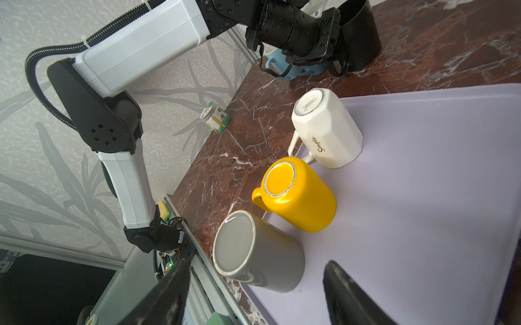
[request] Assuming the black mug at [359, 48] and the base-up grey mug at [257, 254] were identical in real size, which would cover more pixels, the black mug at [359, 48] or the base-up grey mug at [257, 254]?
[reply] The base-up grey mug
[request] If columns are counted from the image's left edge, is the base-up grey mug at [257, 254]'s column number minus the black mug at [359, 48]'s negative or positive?
[reply] Negative
[request] From the camera's view, the space between the base-up grey mug at [257, 254] and the black mug at [359, 48] lies on which side of the base-up grey mug at [257, 254], right or left?
[reply] Right
[request] With a depth crop keeping only points farther than some threshold, which of the yellow mug at [294, 194] or the black mug at [359, 48] could be kept while the other is removed?
[reply] The black mug
